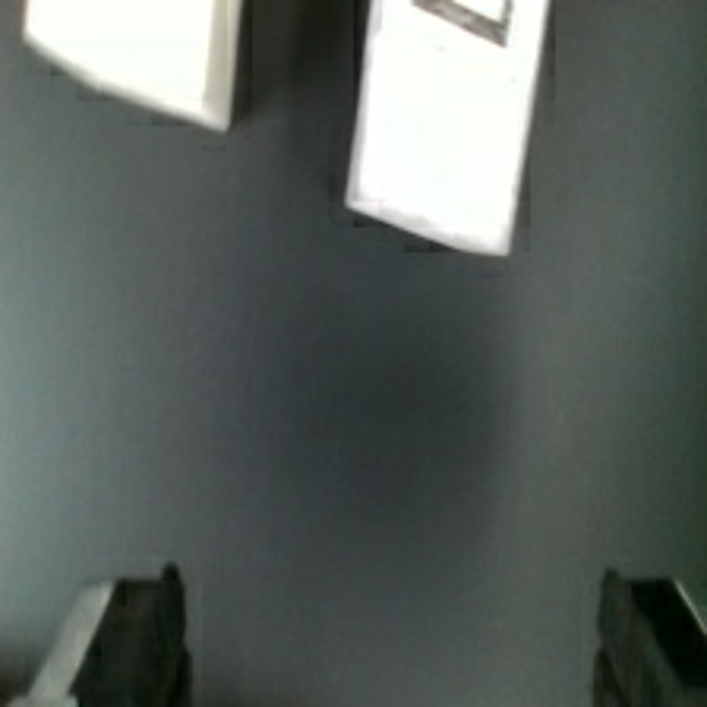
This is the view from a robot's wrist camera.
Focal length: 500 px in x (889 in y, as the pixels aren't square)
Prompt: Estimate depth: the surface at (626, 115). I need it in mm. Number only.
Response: 127

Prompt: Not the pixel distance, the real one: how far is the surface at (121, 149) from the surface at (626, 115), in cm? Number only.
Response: 12.4

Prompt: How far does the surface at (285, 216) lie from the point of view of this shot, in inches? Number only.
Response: 4.8

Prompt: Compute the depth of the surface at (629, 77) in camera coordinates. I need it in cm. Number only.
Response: 12.6

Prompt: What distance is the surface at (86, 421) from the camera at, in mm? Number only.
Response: 120

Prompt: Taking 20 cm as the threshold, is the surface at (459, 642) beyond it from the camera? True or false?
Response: False.

